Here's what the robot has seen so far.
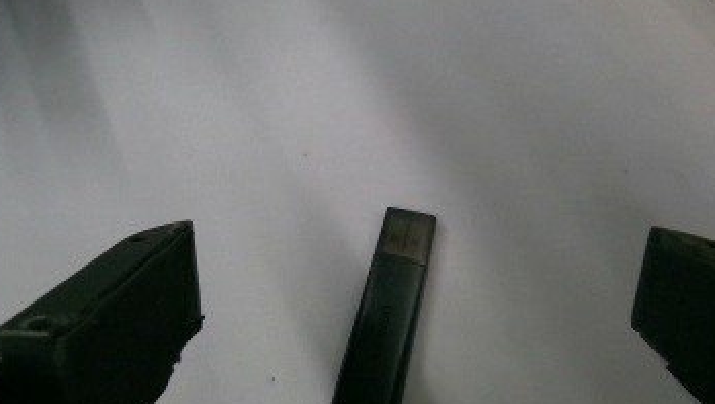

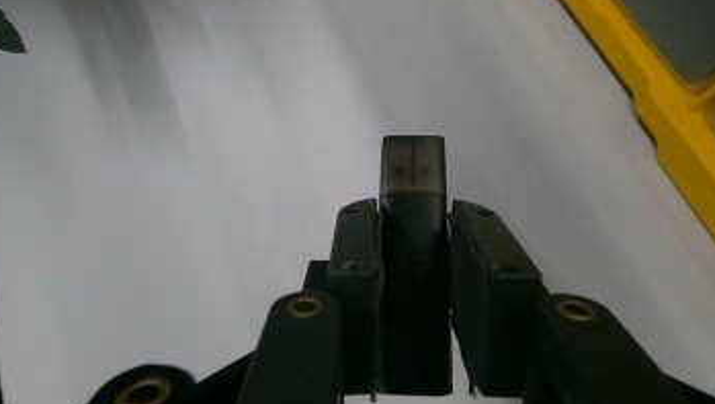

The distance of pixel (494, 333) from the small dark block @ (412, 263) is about two centimetres.
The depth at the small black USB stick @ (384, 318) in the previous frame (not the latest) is thirteen centimetres.
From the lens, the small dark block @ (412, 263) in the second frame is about nine centimetres away.
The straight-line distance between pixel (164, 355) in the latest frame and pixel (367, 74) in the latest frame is seventeen centimetres.
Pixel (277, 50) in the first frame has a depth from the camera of eighteen centimetres.
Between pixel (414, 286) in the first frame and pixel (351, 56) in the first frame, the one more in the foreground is pixel (414, 286) in the first frame.
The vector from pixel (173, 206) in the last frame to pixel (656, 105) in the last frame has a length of twenty-four centimetres.
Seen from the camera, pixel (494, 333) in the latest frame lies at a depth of seven centimetres.
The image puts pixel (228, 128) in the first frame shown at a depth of seventeen centimetres.
